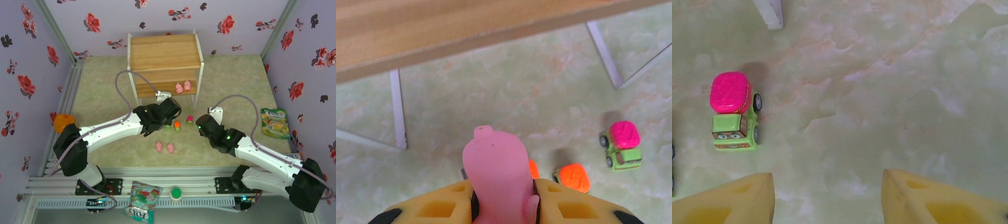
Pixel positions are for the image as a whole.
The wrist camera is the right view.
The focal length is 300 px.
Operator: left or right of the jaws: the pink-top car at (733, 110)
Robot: left
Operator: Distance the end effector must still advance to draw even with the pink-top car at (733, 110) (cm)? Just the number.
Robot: 9.9
